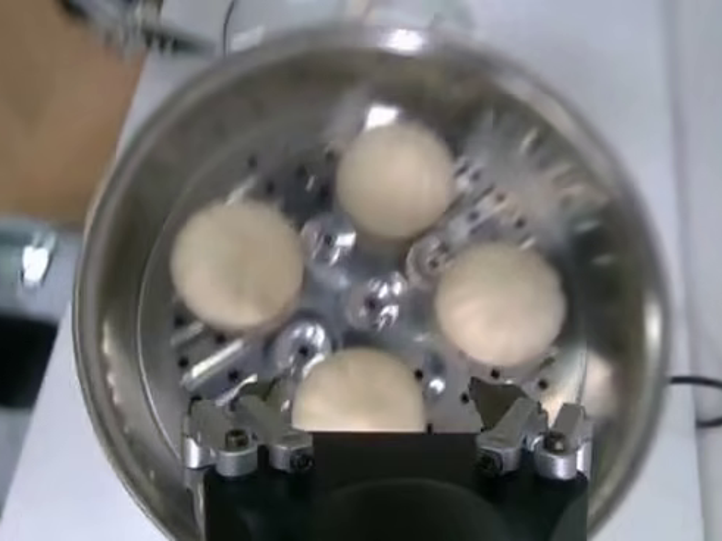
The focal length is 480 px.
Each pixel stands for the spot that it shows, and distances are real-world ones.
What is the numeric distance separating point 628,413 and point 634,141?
40.7cm

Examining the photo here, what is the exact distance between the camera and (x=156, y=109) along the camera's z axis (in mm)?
251

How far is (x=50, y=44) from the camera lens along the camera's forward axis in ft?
4.20

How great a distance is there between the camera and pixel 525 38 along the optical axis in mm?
561

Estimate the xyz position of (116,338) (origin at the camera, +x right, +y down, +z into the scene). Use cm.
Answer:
(-12.7, 3.5, 24.7)

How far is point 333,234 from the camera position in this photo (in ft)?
1.05

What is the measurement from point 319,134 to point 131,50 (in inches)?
6.89

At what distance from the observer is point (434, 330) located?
1.006 ft

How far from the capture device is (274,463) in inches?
5.66

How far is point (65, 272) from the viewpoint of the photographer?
93.7 centimetres

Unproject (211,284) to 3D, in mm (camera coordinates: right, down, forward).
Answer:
(-82, 8, 263)

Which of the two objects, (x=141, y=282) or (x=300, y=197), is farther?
(x=300, y=197)

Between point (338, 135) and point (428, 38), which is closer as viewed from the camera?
point (428, 38)

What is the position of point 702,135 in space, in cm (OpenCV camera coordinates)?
(37.5, -14.8, 52.8)

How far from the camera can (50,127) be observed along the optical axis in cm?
122.1

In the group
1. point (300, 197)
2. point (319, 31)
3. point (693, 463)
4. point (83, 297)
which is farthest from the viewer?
point (693, 463)

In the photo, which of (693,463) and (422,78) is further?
(693,463)

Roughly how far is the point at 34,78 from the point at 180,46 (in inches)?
45.75

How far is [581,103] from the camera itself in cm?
54.3

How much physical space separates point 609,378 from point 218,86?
26.5cm

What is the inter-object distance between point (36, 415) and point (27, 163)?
1045 mm

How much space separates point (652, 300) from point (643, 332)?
0.02 m

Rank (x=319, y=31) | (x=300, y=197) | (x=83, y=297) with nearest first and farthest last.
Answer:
(x=83, y=297)
(x=319, y=31)
(x=300, y=197)
